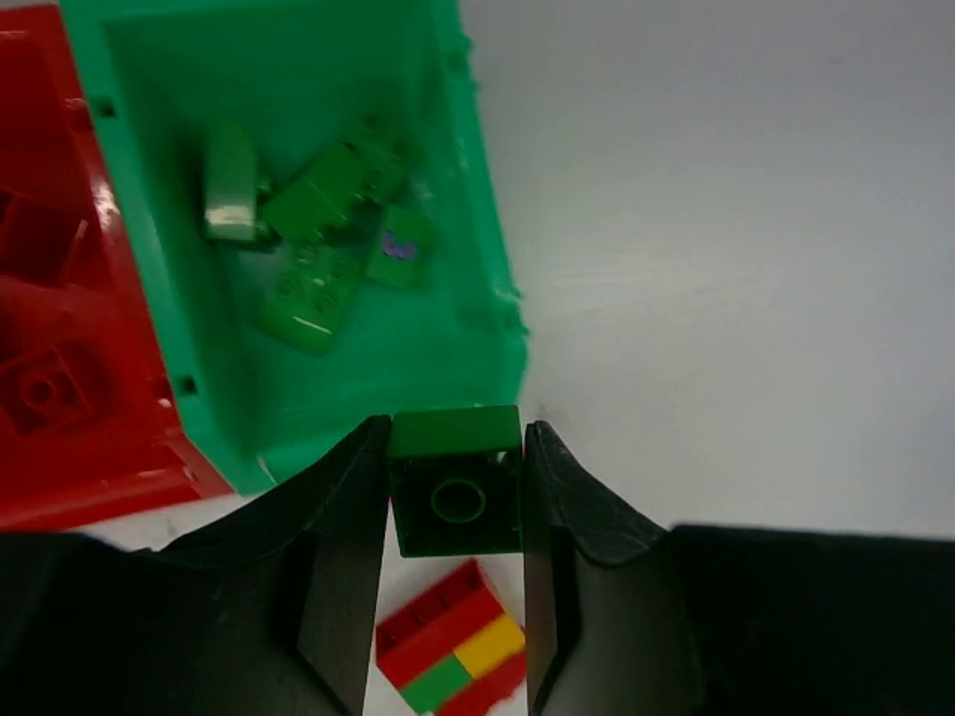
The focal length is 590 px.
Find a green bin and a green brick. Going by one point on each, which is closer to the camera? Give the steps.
Green bin: at (290, 67), depth ≈ 21.9 cm
Green brick: at (445, 677), depth ≈ 27.9 cm
Comparison: 21.9 < 27.9
Closer: green bin
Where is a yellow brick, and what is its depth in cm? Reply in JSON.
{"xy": [499, 640], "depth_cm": 28.1}
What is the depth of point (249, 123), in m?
0.241
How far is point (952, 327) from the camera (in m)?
0.340
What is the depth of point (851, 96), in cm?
30.9
